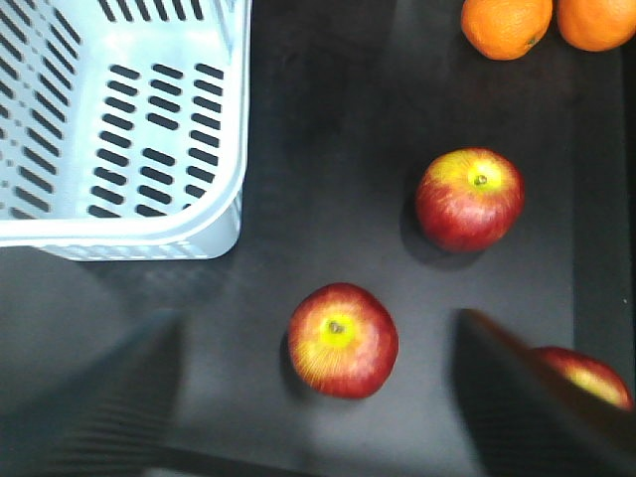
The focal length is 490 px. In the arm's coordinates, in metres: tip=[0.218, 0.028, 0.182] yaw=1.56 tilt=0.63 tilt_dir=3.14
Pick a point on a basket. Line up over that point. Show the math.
Basket: at (124, 93)
Where the gripper would land: (306, 355)
Offset right in the picture ~ -0.172 m
Offset up in the picture ~ 0.231 m
Picture right, in the arm's axes = (cos(yaw), sin(yaw)) = (cos(1.56), sin(1.56)) = (0.011, 1.000)
Picture up, in the arm's axes = (-sin(yaw), cos(yaw)) = (-1.000, 0.011)
Move = offset right * picture right + offset up * picture up = -0.172 * (0.011, 1.000) + 0.231 * (-1.000, 0.011) = (-0.233, -0.169) m
New position = tip + move = (0.218, 0.028) + (-0.233, -0.169) = (-0.015, -0.141) m
Distance to move = sqrt((-0.233)**2 + (-0.169)**2) = 0.288 m
Lined up before the move (within 0.02 m)? 0.288 >= 0.02, so no
